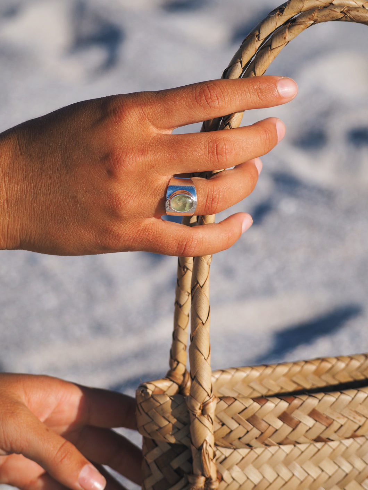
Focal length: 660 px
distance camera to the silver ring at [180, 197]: 14.0 inches
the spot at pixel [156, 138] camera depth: 14.0 inches
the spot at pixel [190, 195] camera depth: 14.0 inches
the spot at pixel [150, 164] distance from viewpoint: 13.9 inches
